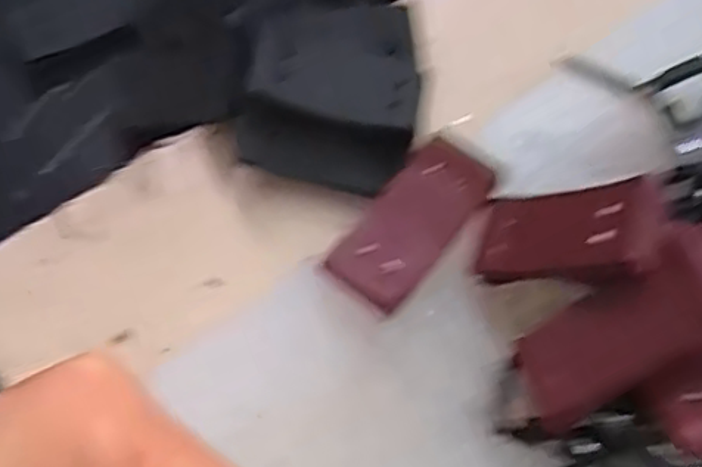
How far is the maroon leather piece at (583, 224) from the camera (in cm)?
23.9
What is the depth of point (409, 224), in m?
0.258
